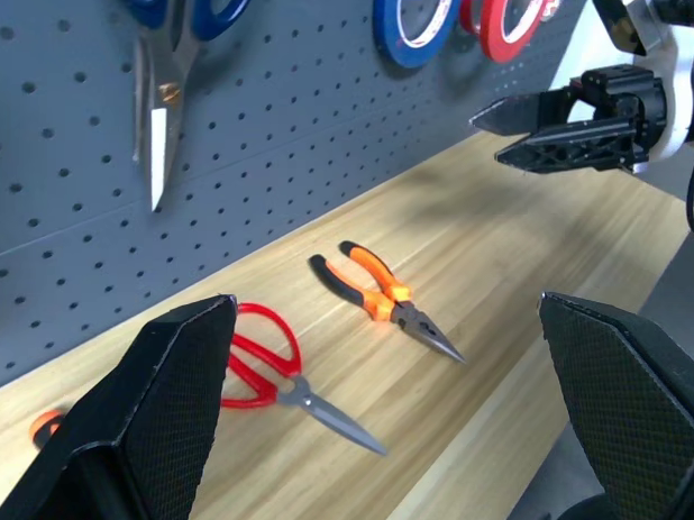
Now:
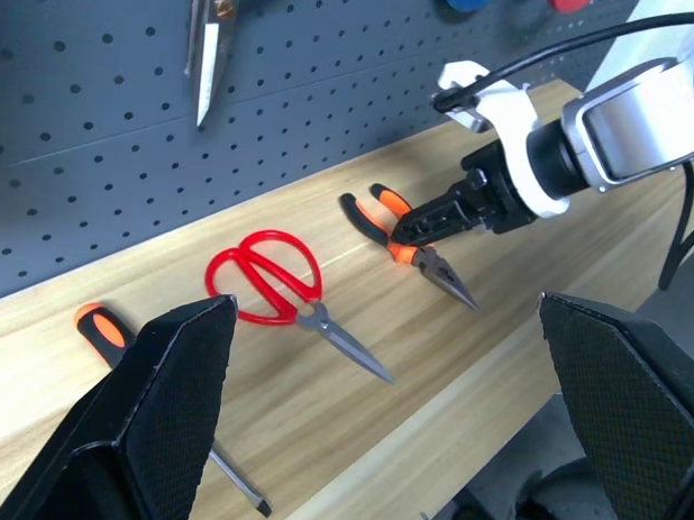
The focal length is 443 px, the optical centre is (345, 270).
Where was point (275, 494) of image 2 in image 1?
out of view
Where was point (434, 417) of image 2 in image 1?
[434, 488]
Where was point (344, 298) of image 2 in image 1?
[324, 367]
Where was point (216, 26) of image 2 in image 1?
[163, 111]
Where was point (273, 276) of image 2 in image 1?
[247, 353]
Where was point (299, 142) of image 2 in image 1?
[261, 208]
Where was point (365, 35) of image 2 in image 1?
[317, 99]
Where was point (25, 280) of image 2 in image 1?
out of view
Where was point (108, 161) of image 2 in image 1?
[58, 255]
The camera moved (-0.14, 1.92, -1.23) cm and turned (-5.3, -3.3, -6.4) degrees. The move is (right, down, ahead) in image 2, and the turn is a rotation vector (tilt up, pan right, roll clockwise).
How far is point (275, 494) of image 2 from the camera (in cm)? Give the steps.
Match in image 1: out of view, so can't triangulate
Depth ≈ 26.0 cm
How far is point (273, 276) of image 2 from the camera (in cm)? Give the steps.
Match in image 1: (247, 353)
Lens distortion: small
Without the rotation = (247, 353) rotated by (5.3, 3.3, 6.4) degrees = (268, 301)
Shift in y = 301 − 276 = 25 px
Pixels from centre = 301 − 270 = 31 px
Depth = (focal length × move down − pixels from centre × move ahead) / shift = (443 × 1.92 − 31 × (-1.23)) / 25 = (850.56 − (-38.13)) / 25 = 888.69 / 25 = 35.5 cm
